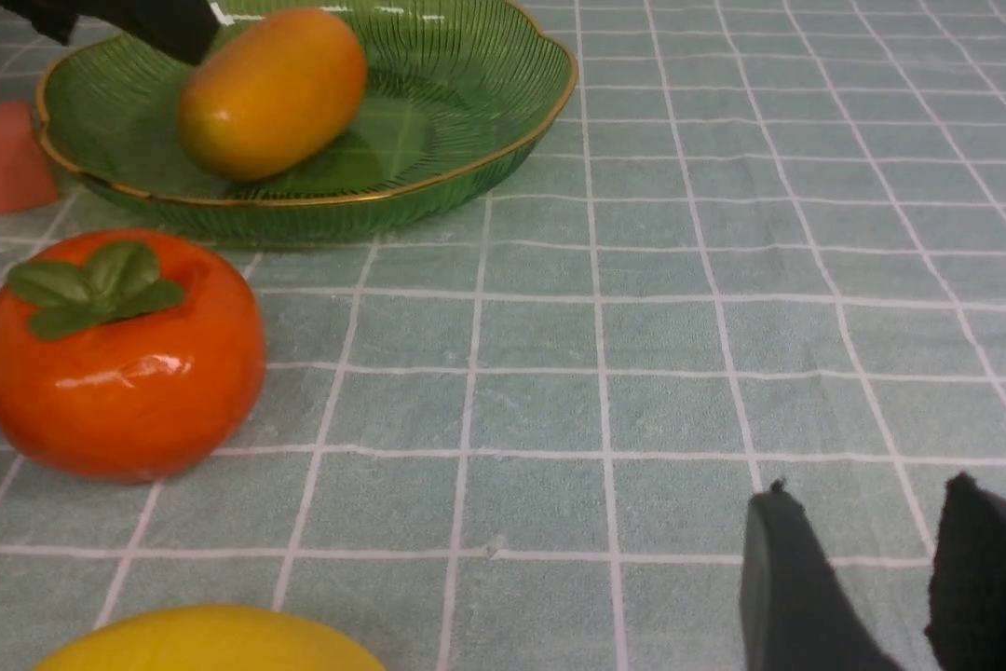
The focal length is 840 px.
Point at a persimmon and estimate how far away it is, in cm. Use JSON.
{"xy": [118, 360], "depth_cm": 23.4}
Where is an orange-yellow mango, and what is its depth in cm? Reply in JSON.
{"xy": [273, 92], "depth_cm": 35.9}
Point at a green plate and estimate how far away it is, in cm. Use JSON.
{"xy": [450, 103], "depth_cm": 46.6}
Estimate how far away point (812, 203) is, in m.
0.404
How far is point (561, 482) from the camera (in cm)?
27.4
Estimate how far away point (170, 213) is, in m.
0.338
